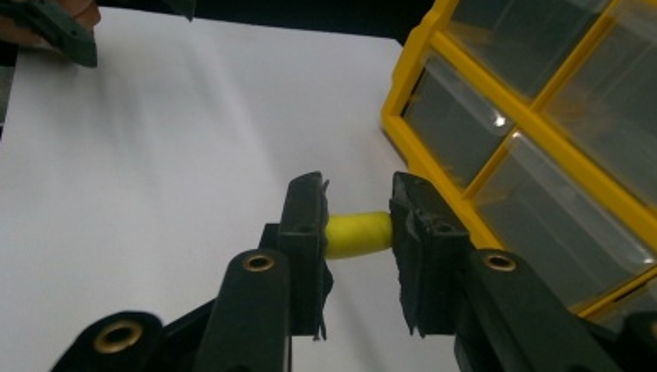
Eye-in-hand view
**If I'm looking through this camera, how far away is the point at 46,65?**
32.6 cm

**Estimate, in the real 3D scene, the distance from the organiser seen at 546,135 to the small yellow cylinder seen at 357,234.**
21.8 cm

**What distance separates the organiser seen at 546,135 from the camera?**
25.1 cm

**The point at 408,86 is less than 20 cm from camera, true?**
no

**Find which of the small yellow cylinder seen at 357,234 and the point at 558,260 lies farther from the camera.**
the point at 558,260

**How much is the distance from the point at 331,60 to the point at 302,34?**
7.0 cm

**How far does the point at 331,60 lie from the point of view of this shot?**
49.9 cm

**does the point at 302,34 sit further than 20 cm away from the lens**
yes

